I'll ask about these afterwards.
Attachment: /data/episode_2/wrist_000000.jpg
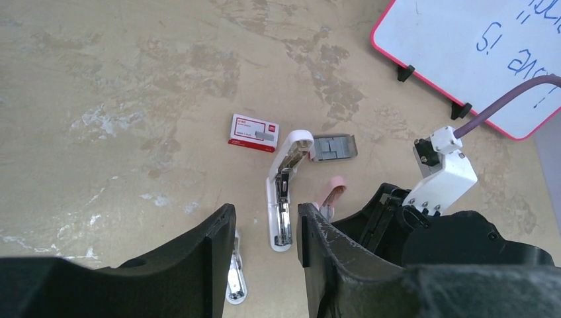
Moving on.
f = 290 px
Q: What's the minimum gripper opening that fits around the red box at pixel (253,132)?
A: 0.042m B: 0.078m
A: A
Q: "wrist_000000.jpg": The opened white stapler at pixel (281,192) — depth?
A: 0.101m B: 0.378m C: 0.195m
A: B
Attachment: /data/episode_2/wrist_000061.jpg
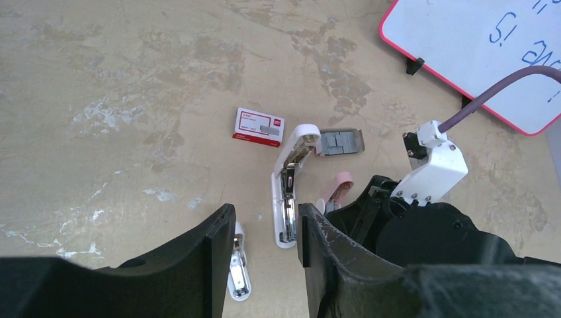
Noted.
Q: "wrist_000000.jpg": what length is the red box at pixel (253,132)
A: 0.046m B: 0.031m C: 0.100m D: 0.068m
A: D
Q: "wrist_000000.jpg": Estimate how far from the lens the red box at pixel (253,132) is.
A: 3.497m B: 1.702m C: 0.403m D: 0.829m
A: C
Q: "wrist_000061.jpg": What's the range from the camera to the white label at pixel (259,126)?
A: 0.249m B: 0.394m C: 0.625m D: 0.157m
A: B
